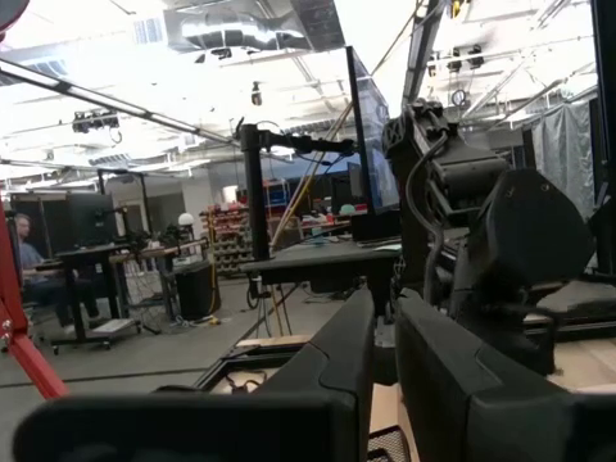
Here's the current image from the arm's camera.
depth reading for pixel (131, 162) - 17.2ft
farther from camera (pixel (594, 244) vs pixel (539, 76)) - Pixel (539, 76)
pixel (539, 76) → pixel (594, 244) length - 17.1ft
depth at pixel (386, 211) - 4.1ft
pixel (205, 150) depth - 17.3ft
sensor-to-pixel (91, 374) distance - 10.4ft
